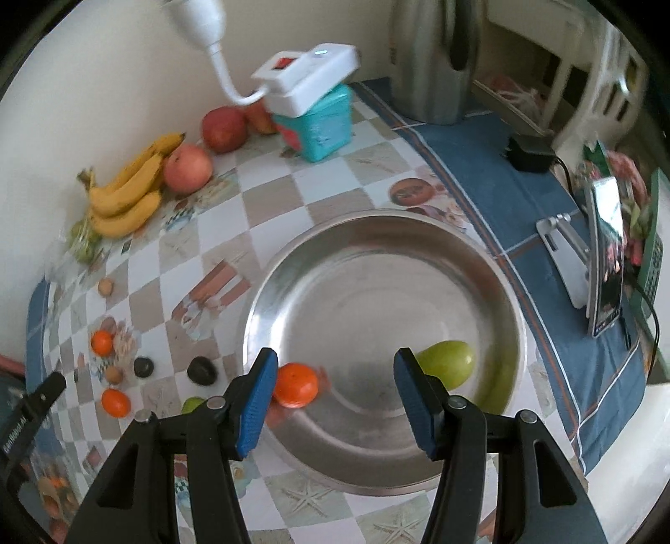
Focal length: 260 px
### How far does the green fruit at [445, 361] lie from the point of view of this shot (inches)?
6.5 inches.

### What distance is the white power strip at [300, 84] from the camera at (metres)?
Estimated at 0.184 metres.

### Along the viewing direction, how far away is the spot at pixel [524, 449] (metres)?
About 0.046 metres.

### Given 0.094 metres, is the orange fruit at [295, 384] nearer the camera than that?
Nope.

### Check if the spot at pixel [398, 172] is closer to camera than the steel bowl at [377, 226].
Nope.

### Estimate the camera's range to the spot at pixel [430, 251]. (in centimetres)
Depth: 22.5 centimetres.

